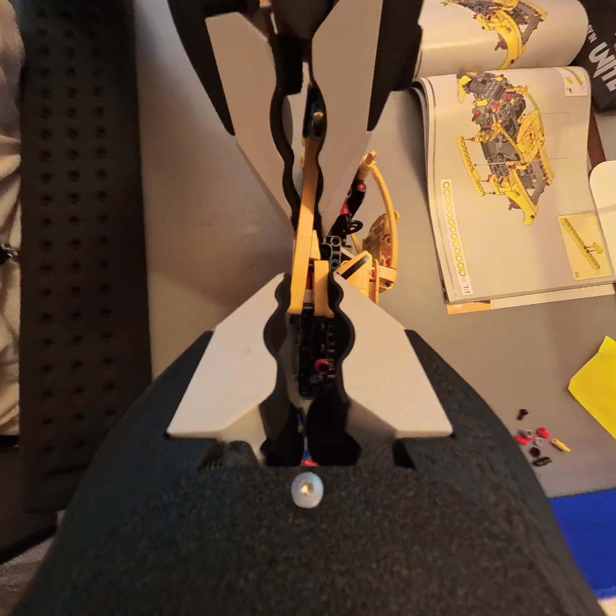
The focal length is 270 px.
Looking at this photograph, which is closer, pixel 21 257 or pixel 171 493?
pixel 171 493

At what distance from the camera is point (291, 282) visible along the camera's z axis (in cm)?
14.6

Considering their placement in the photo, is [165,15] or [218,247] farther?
[165,15]

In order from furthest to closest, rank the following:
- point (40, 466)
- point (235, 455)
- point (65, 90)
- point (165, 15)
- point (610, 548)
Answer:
point (165, 15), point (65, 90), point (40, 466), point (610, 548), point (235, 455)

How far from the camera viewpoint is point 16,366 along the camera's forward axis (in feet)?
0.833

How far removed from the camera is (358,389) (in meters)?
0.073

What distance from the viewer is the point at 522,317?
0.909ft

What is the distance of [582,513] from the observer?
8.99 inches

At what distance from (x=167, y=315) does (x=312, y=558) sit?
0.257 m

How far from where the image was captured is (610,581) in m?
0.159

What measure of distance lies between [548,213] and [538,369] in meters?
0.171

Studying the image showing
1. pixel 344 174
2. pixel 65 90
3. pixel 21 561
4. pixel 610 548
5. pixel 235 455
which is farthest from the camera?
pixel 21 561

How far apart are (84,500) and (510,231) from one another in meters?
0.372

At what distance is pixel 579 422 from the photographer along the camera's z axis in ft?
0.875

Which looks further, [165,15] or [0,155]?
[165,15]

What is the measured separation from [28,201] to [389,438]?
13.62 inches

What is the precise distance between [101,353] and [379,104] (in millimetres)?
270

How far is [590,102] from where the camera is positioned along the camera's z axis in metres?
0.311

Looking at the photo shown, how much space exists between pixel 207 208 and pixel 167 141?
8.3cm

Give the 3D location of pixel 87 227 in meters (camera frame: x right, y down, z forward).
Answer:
(-0.197, -0.073, 0.243)

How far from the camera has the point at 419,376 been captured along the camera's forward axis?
0.252ft

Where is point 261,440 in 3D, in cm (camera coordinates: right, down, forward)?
(-1.3, 3.7, 7.5)

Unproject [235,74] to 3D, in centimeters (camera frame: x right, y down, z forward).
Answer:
(-3.0, -9.7, 11.1)
